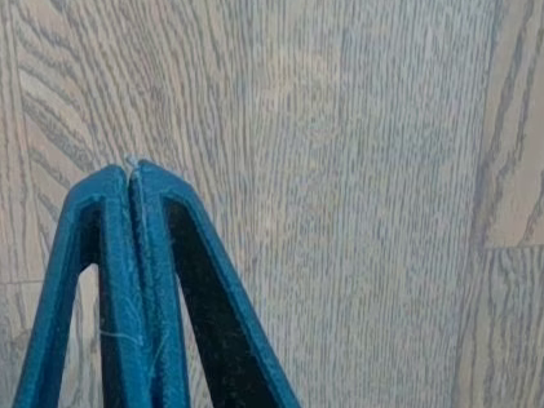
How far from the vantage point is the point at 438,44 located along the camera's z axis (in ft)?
1.540

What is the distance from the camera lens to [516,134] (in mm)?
498

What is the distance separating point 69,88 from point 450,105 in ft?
0.672

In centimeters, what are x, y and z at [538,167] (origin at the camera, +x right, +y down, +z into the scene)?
(14.0, -1.9, 50.7)

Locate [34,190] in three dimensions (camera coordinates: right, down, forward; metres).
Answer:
(-0.135, -0.008, 0.461)

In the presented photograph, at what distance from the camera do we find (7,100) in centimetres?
43.8

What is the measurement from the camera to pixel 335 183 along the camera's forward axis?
0.490m

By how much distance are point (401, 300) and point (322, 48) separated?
16.2 cm

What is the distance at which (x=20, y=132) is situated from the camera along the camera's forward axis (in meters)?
0.446

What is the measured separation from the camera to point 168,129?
18.14 inches

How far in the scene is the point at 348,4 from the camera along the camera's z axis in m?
0.452

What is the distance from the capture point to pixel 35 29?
16.78 inches

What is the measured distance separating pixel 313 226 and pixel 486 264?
105mm

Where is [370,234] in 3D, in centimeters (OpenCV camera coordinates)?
(5.2, 1.8, 50.6)

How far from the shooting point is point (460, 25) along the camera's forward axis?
468 mm
